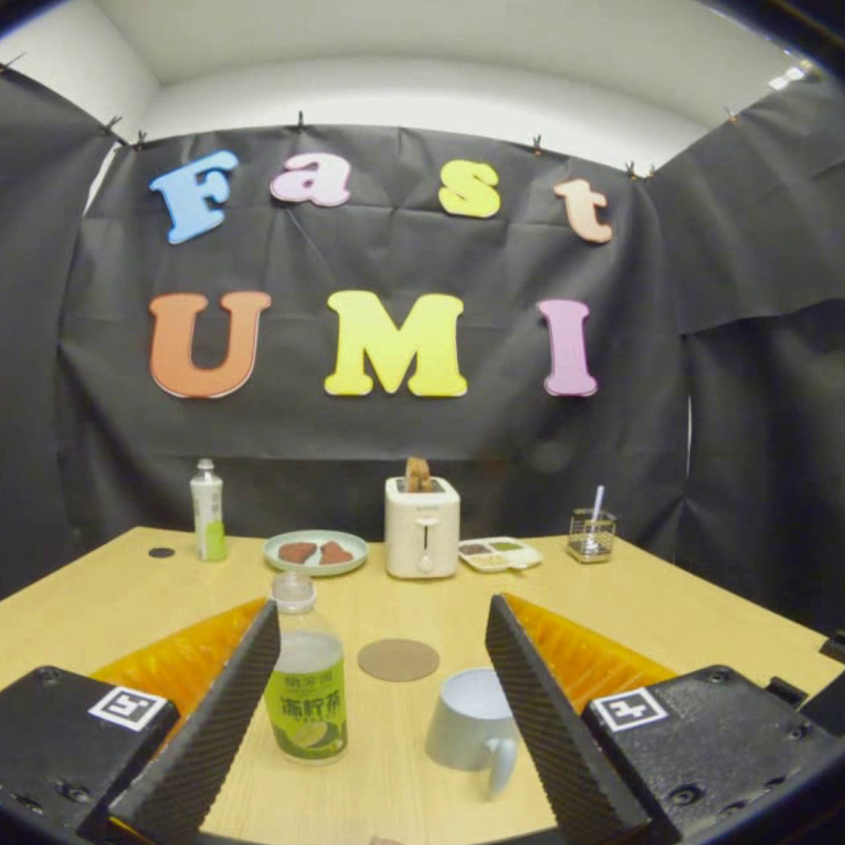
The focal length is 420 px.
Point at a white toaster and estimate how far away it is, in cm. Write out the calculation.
Location: (422, 525)
Opposite edges: (385, 527), (460, 527)
Apparent size = 460 − 385 = 75 px
Real size ≈ 12.4 cm
Distance from the camera = focal length × real size ÷ apparent size = 420 × 12.4 ÷ 75 = 69.4 cm
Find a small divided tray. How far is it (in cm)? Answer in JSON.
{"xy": [501, 553], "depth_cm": 77.0}
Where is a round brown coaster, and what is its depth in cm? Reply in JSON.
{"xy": [398, 660], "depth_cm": 40.5}
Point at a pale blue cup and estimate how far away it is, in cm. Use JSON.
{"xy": [476, 730], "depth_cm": 22.0}
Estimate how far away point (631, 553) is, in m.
0.751
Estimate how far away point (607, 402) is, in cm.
104.8
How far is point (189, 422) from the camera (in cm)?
92.2
